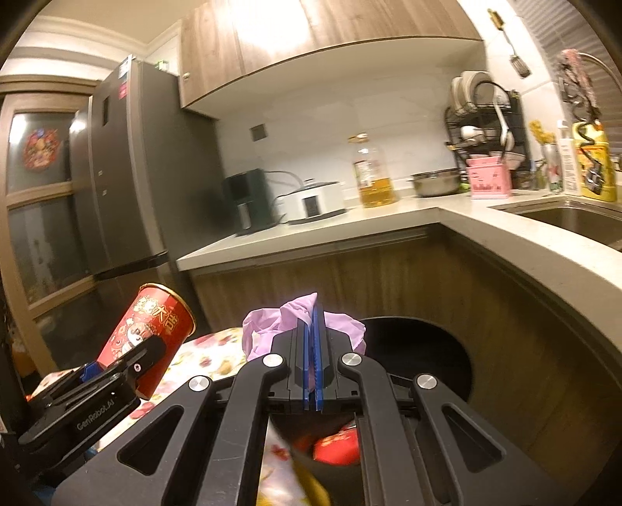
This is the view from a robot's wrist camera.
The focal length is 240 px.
Prompt: How much more distant than the point at (435,271) is the point at (253,75)?
A) 14.2 centimeters B) 8.9 centimeters
Response: A

Prompt: How much more distant than the point at (151,92) is the point at (312,84)?
A) 37.0 centimeters B) 53.6 centimeters
Response: A

Prompt: How much more distant than the point at (298,326) is the point at (263,192)?
A) 107.4 centimeters B) 192.0 centimeters C) 343.2 centimeters D) 60.0 centimeters
Response: A

Prompt: Tell me how far into the scene the point at (368,299) sits, measured from the camera.
A) 290.7 centimeters B) 554.2 centimeters C) 80.0 centimeters D) 152.5 centimeters
Response: C

Prompt: What is the distance between the point at (298,326) and the point at (253,75), measured point to point?
A) 27.7 centimeters B) 117.4 centimeters C) 241.6 centimeters D) 57.0 centimeters
Response: B

